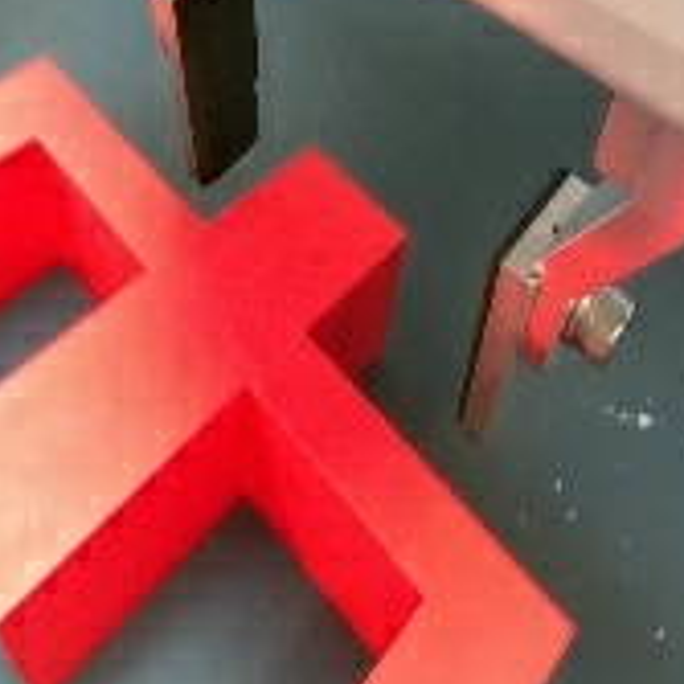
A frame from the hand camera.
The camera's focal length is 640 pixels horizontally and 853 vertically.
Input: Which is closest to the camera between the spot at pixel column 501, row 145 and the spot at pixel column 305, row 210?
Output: The spot at pixel column 305, row 210
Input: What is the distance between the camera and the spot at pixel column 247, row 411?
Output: 122 mm
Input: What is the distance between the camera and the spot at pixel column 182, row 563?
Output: 131 mm
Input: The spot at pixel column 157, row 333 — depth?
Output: 122 mm
